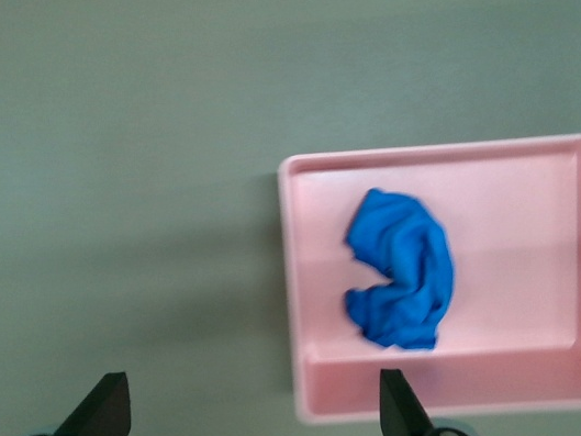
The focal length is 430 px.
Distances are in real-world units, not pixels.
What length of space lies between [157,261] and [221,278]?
0.240 feet

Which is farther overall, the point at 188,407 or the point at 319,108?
the point at 188,407

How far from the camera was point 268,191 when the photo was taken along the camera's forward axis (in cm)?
45.7

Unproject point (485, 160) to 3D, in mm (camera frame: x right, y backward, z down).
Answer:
(205, -448, -60)

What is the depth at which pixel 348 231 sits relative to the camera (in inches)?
18.10

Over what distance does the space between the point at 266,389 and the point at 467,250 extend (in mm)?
272

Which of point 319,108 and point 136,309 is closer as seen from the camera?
point 319,108

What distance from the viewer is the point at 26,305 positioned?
0.48 m

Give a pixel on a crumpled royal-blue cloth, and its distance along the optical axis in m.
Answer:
(402, 270), 0.420 m

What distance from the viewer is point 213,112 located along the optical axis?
0.45m

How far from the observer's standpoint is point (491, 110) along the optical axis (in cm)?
44.2

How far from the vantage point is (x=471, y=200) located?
0.45 m

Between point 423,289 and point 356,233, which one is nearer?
point 423,289

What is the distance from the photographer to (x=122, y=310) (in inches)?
18.73

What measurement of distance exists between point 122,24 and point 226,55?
0.374ft

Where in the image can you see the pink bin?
[291,288]

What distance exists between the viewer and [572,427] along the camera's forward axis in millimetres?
482

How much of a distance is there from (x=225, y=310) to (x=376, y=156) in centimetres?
23.3

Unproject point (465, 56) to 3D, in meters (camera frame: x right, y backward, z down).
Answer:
(0.178, -0.437, -0.165)
